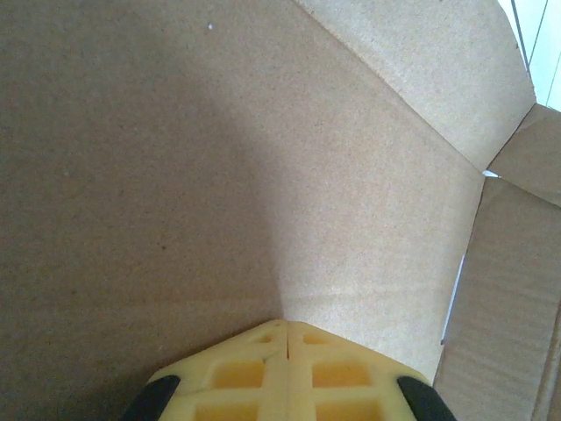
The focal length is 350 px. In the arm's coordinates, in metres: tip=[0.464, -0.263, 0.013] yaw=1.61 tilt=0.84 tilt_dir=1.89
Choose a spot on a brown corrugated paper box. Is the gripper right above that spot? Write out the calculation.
Brown corrugated paper box: at (223, 167)
Where the gripper would land: (273, 333)
Error right in the picture ≈ -0.016 m
Error up in the picture ≈ 0.048 m
Picture right, in the arm's axes = (cos(yaw), sin(yaw)) = (cos(1.61), sin(1.61)) = (-0.039, 0.999)
Picture up, in the arm's axes = (-sin(yaw), cos(yaw)) = (-0.999, -0.039)
Move = error right × picture right + error up × picture up = -0.016 × (-0.039, 0.999) + 0.048 × (-0.999, -0.039) = (-0.047, -0.018) m
New position = tip + move = (0.464, -0.263) + (-0.047, -0.018) = (0.417, -0.281) m
Distance to move = √((-0.047)² + (-0.018)²) = 0.050 m
Lined up (within 0.02 m)? 0.050 ≥ 0.02, so no
